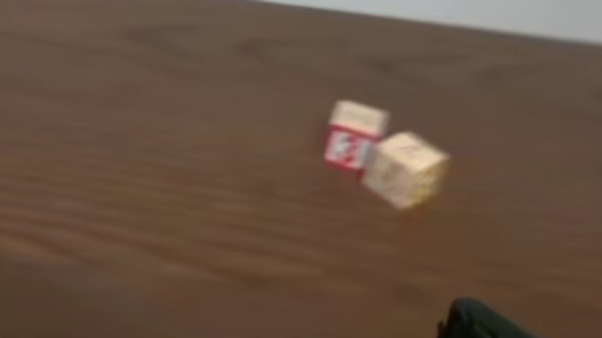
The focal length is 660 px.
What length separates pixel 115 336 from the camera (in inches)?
11.30

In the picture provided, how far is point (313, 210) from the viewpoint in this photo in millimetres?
384

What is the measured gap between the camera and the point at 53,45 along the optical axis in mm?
470

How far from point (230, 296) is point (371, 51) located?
1.004 ft

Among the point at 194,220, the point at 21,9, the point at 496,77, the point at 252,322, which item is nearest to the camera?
the point at 252,322

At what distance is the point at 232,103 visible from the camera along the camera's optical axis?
456mm

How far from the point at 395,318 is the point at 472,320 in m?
0.248

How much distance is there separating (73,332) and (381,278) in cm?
15.7

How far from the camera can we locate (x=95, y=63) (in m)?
0.461

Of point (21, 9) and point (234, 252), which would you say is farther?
point (21, 9)

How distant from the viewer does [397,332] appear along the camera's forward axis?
1.075ft

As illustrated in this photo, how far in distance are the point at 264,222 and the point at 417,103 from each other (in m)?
0.194

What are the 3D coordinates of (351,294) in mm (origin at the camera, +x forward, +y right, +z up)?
(340, 23, -62)

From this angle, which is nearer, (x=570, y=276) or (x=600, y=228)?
(x=570, y=276)

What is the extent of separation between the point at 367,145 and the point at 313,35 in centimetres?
19.3

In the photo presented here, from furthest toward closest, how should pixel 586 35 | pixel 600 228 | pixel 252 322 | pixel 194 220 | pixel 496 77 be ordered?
pixel 586 35, pixel 496 77, pixel 600 228, pixel 194 220, pixel 252 322

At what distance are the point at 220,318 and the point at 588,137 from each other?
13.29 inches

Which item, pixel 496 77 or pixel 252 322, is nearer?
pixel 252 322

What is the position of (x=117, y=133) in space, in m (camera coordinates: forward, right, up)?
(0.401, -0.116, 0.022)

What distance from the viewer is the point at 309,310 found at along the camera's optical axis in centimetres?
32.5

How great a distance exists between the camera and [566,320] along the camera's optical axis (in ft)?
1.183

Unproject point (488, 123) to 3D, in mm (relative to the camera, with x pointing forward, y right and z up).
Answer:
(505, 135, 35)

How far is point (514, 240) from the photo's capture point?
0.403m
